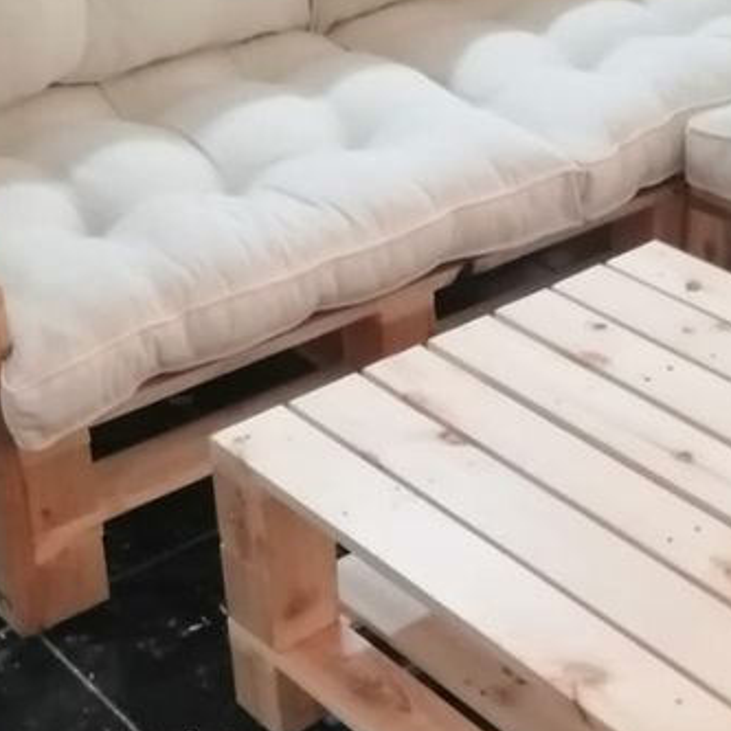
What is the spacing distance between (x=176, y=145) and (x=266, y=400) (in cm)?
33

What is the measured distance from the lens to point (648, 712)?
1334 mm

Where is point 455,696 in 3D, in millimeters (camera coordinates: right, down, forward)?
(90, 331, 1723)

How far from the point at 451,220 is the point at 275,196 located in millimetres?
211

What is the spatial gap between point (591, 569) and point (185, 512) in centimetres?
84

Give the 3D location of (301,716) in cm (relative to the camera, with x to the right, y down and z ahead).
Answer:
(-7, 37, 185)

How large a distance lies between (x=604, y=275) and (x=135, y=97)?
716 millimetres

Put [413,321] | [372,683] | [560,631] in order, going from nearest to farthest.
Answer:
[560,631] < [372,683] < [413,321]

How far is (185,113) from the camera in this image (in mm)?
2263

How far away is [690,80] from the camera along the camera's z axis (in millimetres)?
2317

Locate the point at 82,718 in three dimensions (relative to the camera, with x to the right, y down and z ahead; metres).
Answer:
(-0.31, 0.38, 1.90)

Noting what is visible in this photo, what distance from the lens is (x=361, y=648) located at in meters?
1.78

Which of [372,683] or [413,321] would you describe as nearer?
[372,683]

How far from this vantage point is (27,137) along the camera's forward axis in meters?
2.20

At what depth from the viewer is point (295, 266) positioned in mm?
1954

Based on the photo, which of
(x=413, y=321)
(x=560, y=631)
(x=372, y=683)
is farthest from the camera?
(x=413, y=321)

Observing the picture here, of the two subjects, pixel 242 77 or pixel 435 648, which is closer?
pixel 435 648

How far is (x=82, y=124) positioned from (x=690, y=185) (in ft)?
2.62

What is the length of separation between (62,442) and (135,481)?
125 mm

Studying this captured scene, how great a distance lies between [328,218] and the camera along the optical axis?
2.00m

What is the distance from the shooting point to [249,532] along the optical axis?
5.60 feet

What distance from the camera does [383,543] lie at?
5.02 feet
